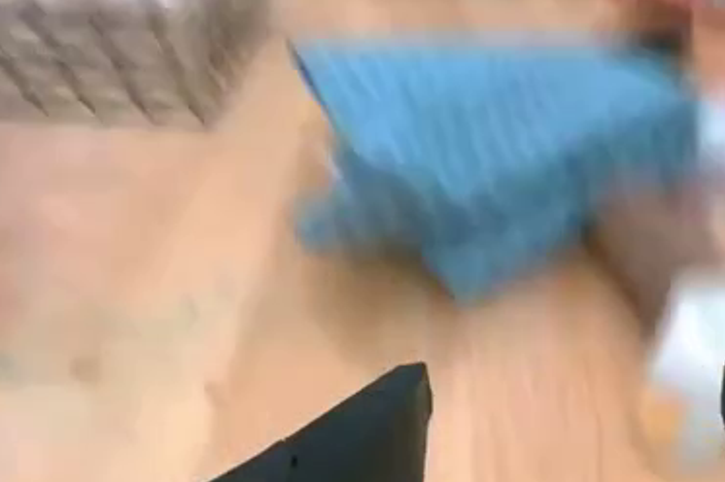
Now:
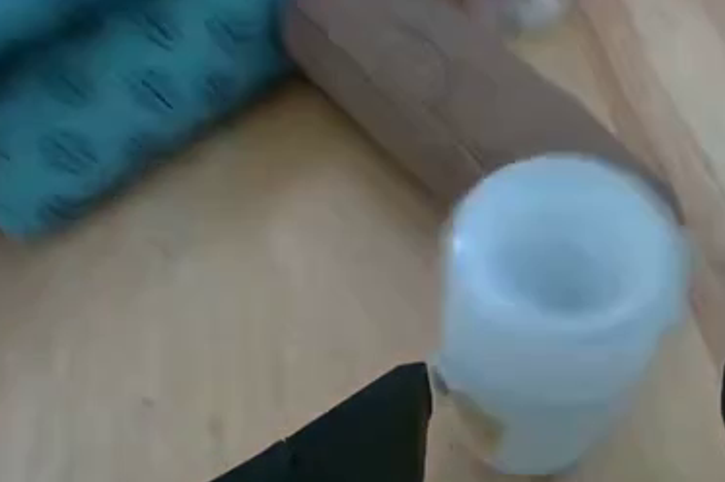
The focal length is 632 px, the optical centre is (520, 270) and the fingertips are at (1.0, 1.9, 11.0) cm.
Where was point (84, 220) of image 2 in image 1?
[483, 303]
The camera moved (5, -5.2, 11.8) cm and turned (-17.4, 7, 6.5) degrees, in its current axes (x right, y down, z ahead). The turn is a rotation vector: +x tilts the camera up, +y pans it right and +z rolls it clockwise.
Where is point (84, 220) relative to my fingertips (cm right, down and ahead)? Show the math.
Match in image 1: (483, 303)
Lens distortion: small
Without the rotation = (483, 303) rotated by (17.4, -7, -6.5) degrees = (395, 116)
Disparity in x = 395 - 84 = 311 px
Pixels from centre = 395 - 520 = -125 px
Depth = (focal length * move right - pixels from centre * move ahead) / disparity = (632 * 5 - (-125) * 11.8) / 311 = (3160 - (-1475)) / 311 = 4635 / 311 = 14.9 cm
Right of the camera = (x - centre x) * depth / focal length = (84 - 520) * 14.9 / 632 = -10.3 cm
Down from the camera = (y - centre y) * depth / focal length = (220 - 270) * 14.9 / 632 = -1.2 cm
From the fingertips = (right, down, depth) - fingertips = (-10.3, -1.2, 14.9) - (1.0, 1.9, 11.0) = (-11.3, -3.1, 3.9) cm
Between the fingers? no
